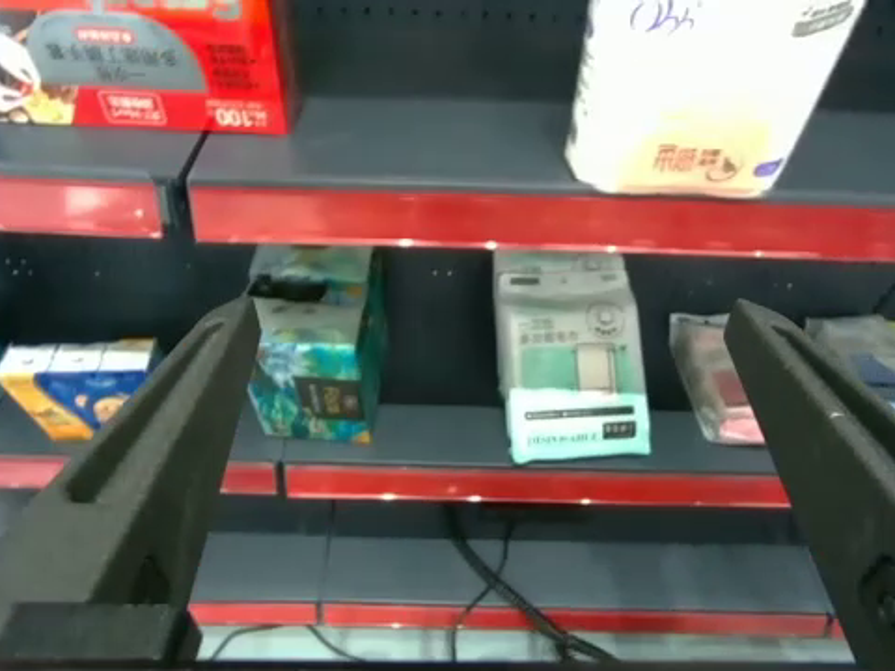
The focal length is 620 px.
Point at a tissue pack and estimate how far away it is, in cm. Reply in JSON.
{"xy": [569, 342], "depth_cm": 72.8}
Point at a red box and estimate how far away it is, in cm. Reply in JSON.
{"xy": [146, 64], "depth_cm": 43.3}
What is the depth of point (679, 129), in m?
0.41
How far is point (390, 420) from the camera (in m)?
0.75
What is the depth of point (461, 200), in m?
0.44
